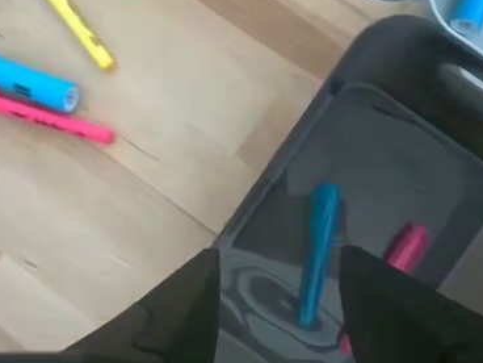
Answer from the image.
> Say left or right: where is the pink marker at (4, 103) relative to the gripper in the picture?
left
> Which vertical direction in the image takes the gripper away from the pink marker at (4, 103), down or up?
down
